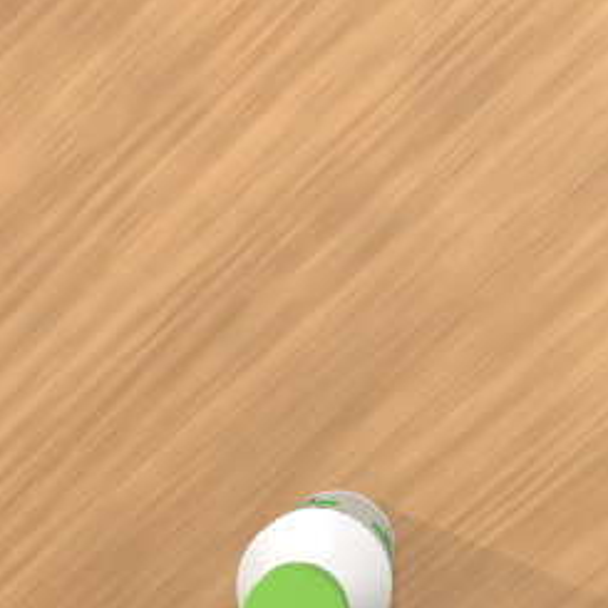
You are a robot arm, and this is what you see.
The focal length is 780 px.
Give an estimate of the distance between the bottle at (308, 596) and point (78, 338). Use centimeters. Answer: About 22 centimeters
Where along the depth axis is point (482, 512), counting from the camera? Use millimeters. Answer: About 347 millimeters
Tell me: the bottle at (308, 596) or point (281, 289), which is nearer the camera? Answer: The bottle at (308, 596)
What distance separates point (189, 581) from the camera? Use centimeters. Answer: About 36 centimeters
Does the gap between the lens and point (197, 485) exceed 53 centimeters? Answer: No
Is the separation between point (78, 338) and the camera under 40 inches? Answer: Yes
